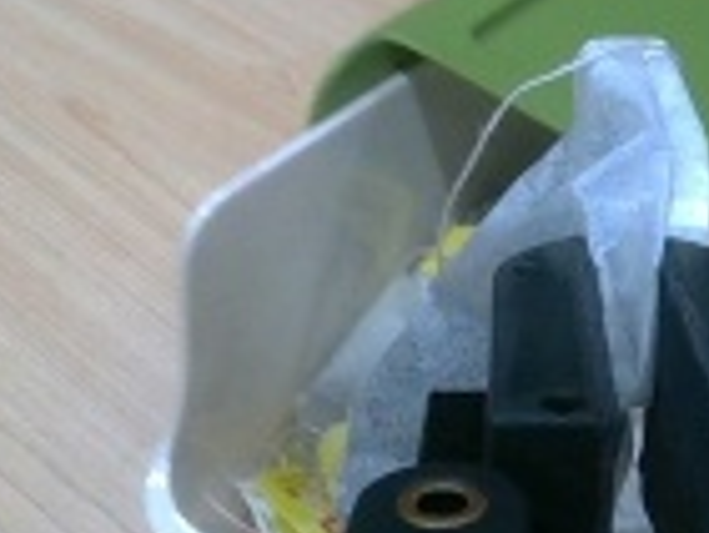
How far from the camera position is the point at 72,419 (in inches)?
11.70

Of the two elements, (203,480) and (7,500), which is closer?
(203,480)

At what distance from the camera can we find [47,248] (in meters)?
0.339

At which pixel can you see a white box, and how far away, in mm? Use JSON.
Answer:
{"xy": [263, 248], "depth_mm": 205}

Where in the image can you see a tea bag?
(590,173)

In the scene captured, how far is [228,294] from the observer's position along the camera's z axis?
0.204m

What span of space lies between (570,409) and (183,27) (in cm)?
36.2

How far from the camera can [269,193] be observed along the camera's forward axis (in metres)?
0.198

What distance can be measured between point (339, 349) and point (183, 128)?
0.155 metres

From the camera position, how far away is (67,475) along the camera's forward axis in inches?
11.26

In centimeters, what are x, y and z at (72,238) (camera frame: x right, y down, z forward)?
(-8.3, -0.8, 34.2)

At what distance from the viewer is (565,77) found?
0.200 metres

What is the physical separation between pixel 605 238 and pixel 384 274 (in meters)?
0.136

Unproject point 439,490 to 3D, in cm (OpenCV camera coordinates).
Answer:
(0.6, 1.5, 7.3)

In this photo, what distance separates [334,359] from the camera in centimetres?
24.8

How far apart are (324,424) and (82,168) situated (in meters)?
0.157

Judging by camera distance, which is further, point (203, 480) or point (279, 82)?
point (279, 82)

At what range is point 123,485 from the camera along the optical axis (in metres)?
0.284
